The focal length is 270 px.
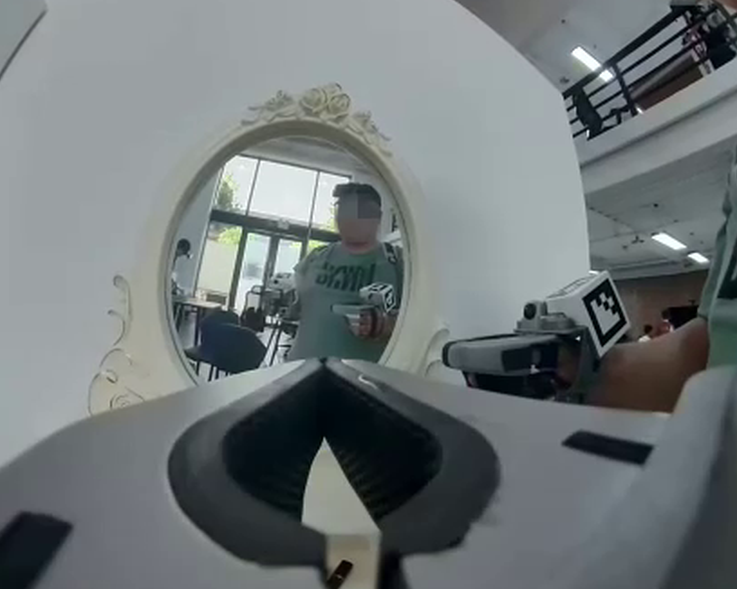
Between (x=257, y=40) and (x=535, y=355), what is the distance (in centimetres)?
74.1

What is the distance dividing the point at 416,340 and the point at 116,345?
534mm

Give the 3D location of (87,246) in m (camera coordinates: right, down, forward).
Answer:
(-0.484, -0.056, 0.320)

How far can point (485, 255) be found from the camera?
2.020ft

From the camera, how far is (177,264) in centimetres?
40.8

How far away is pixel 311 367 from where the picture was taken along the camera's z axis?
10.7 cm

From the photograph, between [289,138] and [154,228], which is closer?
[154,228]

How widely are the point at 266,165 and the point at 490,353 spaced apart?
1.585ft

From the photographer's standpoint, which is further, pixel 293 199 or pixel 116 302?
pixel 293 199

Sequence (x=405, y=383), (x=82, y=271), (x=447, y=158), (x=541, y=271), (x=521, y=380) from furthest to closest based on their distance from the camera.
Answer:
(x=541, y=271) > (x=447, y=158) > (x=82, y=271) > (x=521, y=380) > (x=405, y=383)

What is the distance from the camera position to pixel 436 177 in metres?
0.561

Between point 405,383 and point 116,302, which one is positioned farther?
point 116,302

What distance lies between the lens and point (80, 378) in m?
0.327

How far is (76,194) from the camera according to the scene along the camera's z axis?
30.4 cm

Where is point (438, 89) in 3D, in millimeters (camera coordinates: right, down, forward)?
(200, -505, 572)

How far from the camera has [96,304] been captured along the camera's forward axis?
13.08 inches

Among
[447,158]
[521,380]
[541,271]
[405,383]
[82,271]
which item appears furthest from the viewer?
[541,271]

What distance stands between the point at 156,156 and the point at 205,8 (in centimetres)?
44.8

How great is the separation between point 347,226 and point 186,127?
37.3 centimetres

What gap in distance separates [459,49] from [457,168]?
1.452 ft

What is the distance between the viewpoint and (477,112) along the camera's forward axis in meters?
0.620

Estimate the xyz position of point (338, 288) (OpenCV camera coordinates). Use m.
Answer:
(-0.056, -0.011, 0.526)

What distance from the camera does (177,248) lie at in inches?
15.88
